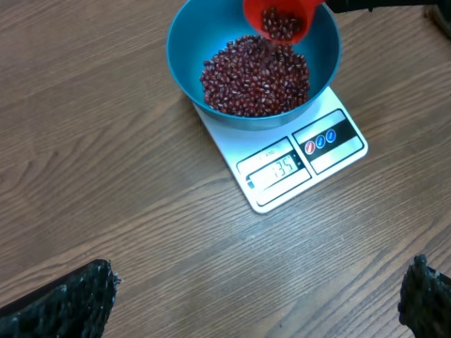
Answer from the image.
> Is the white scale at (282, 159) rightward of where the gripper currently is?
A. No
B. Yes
B. Yes
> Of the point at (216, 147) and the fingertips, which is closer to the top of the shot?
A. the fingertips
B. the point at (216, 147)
B. the point at (216, 147)
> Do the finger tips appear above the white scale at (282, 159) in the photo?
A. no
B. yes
A. no
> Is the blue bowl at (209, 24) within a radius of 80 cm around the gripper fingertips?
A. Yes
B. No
A. Yes
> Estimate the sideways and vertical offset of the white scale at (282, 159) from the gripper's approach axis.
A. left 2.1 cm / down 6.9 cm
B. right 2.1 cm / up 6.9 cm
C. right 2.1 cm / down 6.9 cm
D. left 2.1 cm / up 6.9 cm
C. right 2.1 cm / down 6.9 cm
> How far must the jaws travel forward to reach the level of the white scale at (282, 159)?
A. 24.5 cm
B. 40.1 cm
A. 24.5 cm
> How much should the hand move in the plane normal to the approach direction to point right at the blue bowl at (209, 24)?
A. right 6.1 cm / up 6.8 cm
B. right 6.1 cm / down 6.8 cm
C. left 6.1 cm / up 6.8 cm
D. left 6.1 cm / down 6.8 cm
C. left 6.1 cm / up 6.8 cm
